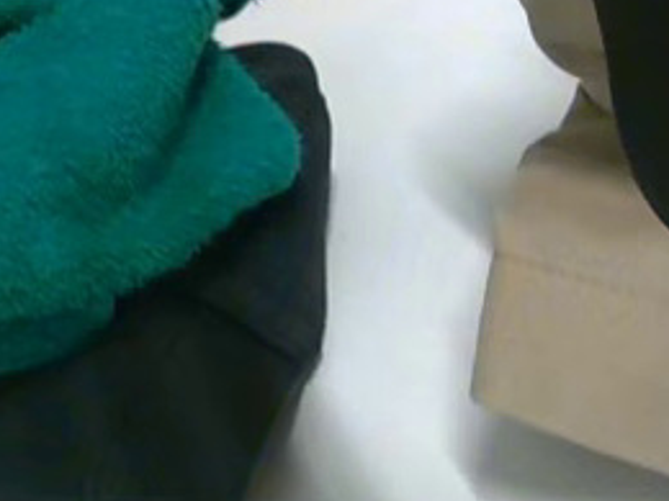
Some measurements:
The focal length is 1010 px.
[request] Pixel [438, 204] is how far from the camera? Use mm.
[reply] The depth is 345 millimetres.
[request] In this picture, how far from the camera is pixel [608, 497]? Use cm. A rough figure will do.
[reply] Pixel [608, 497] sits about 23 centimetres away.
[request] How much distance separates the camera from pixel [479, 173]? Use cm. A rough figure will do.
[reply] It's roughly 35 centimetres from the lens.
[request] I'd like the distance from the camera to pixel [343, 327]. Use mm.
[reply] Somewhere near 311 millimetres.
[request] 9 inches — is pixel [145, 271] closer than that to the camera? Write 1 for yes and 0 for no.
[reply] 0
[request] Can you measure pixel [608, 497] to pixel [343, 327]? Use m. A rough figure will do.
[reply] The distance is about 0.10 metres.
